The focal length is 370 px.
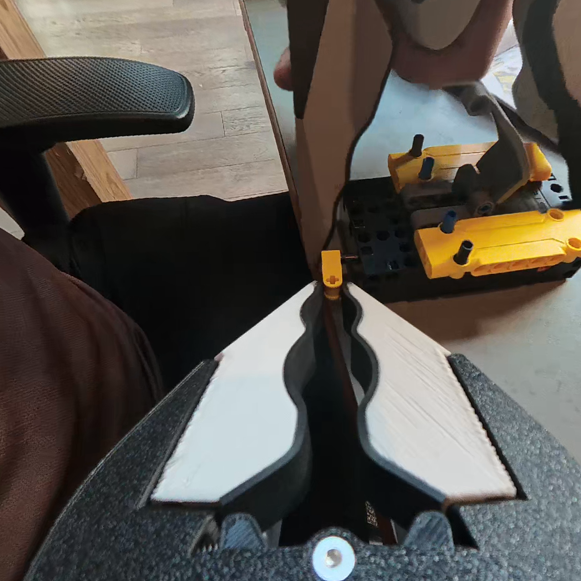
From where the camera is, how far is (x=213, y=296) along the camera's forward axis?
0.298 meters

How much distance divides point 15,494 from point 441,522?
0.168 m

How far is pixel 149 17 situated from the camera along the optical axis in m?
2.044

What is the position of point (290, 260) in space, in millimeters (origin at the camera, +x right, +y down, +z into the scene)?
(3, -23, 314)

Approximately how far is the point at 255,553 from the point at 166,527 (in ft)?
0.057

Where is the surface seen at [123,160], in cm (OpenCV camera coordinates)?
(-54.7, -43.0, 138.6)

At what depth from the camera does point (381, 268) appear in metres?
0.147

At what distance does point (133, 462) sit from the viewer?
0.232 feet

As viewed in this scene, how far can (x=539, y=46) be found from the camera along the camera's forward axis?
13.2cm

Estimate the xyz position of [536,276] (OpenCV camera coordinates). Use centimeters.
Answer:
(11.5, -0.6, 15.7)

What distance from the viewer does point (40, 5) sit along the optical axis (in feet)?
7.069

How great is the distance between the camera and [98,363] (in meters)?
0.215

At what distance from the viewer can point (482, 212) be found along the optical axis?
14.8 cm

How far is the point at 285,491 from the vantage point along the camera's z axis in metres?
0.067
